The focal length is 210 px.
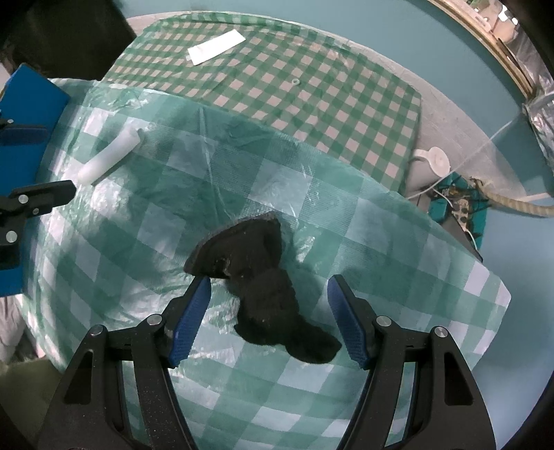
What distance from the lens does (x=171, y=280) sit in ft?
0.453

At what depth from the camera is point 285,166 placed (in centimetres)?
14.1

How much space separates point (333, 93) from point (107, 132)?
561 mm

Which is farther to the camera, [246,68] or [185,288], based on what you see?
[246,68]

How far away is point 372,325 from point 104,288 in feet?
0.644

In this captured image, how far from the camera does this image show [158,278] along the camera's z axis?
139 mm

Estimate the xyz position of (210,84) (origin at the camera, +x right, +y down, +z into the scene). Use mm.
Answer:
(-160, -389, 490)

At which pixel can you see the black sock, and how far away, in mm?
(267,277), 106 mm

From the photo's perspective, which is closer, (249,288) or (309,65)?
(249,288)

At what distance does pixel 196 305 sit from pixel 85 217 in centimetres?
15.0

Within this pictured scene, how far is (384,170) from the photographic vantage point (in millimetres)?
466

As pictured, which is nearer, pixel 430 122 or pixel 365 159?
pixel 365 159

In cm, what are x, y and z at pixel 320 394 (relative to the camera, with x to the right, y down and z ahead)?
(4.2, 13.7, 12.7)

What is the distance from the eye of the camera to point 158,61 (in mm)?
542

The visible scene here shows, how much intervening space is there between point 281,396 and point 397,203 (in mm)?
174

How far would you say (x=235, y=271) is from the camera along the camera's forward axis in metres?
0.109

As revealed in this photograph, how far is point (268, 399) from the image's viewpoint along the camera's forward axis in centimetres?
12.8

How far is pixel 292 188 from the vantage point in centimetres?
14.0
